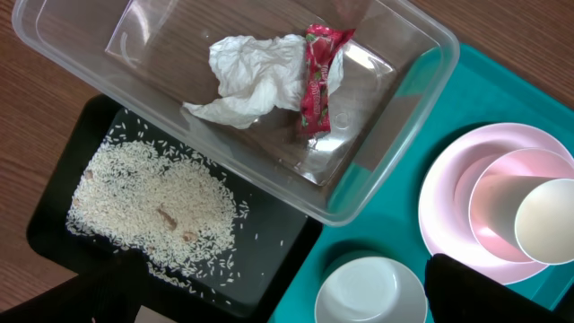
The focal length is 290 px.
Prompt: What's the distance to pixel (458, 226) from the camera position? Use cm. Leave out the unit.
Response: 34.0

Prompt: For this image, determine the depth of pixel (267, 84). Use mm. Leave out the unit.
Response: 268

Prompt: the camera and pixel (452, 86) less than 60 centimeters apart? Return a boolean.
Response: true

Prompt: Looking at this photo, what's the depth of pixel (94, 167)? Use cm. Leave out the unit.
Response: 32.6

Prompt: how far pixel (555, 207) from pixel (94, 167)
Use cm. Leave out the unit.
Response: 45.7

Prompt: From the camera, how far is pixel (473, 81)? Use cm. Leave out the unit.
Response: 32.7

